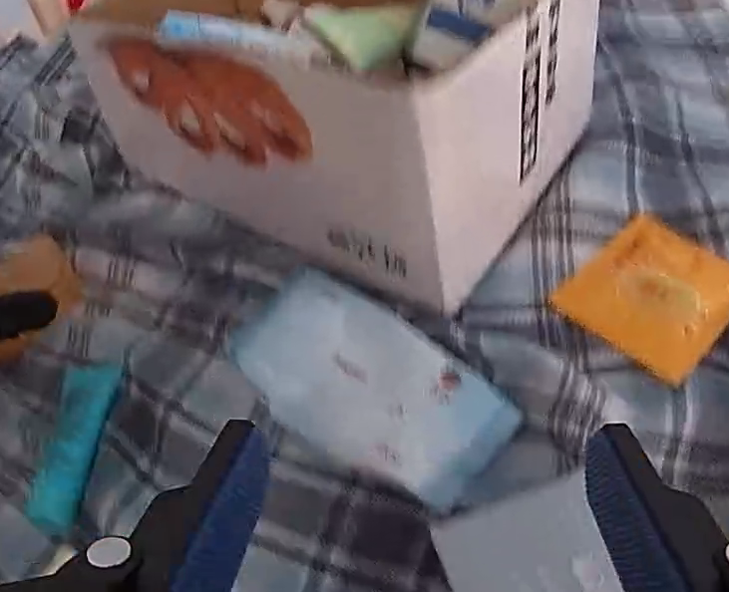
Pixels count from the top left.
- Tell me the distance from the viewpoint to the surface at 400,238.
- Roughly 0.18 metres.
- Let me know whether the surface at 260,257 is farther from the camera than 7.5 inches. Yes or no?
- Yes.
